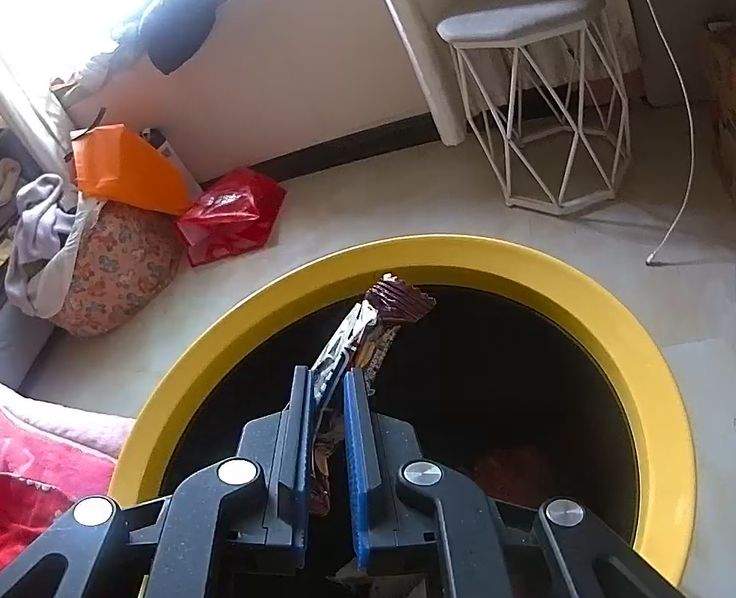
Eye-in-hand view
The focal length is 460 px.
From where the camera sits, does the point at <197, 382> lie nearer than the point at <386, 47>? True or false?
true
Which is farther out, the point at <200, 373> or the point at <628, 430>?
the point at <200, 373>
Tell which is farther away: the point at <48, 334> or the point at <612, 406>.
the point at <48, 334>
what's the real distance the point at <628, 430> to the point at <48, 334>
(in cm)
approximately 187.9 cm
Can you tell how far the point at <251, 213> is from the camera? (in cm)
approximately 136.0 cm
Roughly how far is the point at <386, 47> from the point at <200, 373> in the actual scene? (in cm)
approximately 113.3 cm
